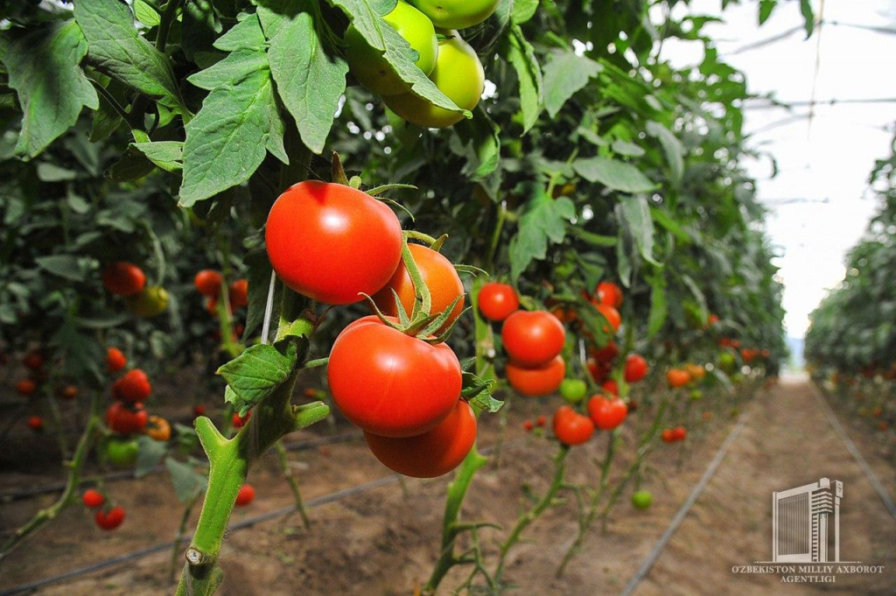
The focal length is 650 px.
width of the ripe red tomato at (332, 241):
7.2 cm
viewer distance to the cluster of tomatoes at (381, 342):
34.6 cm
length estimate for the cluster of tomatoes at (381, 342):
17.0 cm
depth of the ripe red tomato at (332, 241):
33.3 cm
